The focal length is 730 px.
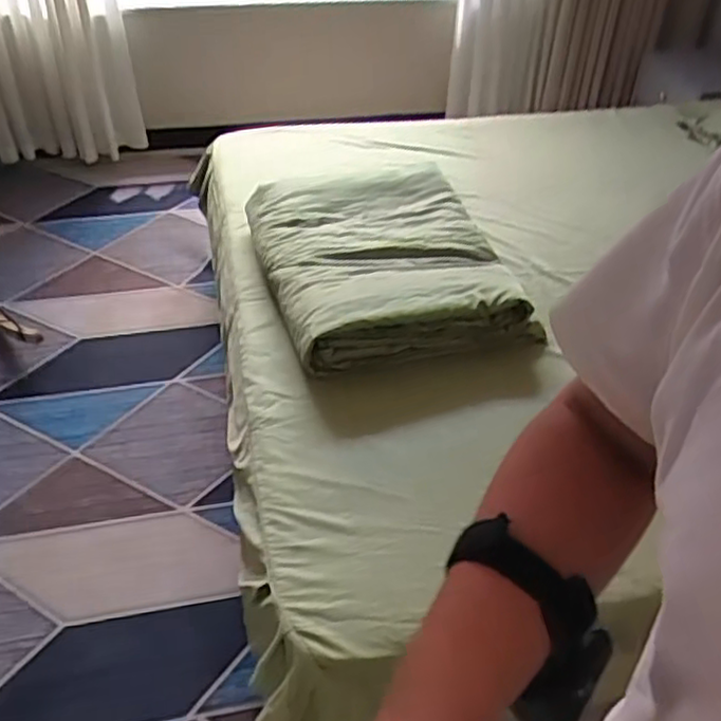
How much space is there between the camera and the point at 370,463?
1440 mm

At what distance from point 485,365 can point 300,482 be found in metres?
0.528

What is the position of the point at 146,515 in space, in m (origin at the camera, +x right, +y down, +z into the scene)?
(-0.574, 0.415, 1.968)

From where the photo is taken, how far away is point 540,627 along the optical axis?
0.386 metres

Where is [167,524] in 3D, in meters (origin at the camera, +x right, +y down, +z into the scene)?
(-0.507, 0.432, 1.927)

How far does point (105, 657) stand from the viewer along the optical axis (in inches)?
64.31

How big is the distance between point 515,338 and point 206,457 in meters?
0.996

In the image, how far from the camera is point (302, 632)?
3.689ft

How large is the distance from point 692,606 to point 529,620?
0.116 meters

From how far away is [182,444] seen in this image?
2.196 m

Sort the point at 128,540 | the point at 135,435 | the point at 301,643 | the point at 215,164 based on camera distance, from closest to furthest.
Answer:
1. the point at 301,643
2. the point at 128,540
3. the point at 135,435
4. the point at 215,164

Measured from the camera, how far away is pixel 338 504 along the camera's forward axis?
4.435 ft

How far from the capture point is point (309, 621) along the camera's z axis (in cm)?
113.7

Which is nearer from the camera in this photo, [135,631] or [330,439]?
[330,439]

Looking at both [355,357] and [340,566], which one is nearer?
[340,566]

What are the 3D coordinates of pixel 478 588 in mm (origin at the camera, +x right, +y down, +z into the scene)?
(62, 120, 383)

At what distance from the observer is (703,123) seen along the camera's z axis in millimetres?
2519

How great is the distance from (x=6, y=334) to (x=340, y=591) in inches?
76.67

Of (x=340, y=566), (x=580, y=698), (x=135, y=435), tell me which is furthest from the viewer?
(x=135, y=435)

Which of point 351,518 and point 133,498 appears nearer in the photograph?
point 351,518

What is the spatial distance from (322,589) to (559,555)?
0.818 metres

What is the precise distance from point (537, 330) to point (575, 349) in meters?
1.303

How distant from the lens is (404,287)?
1653mm
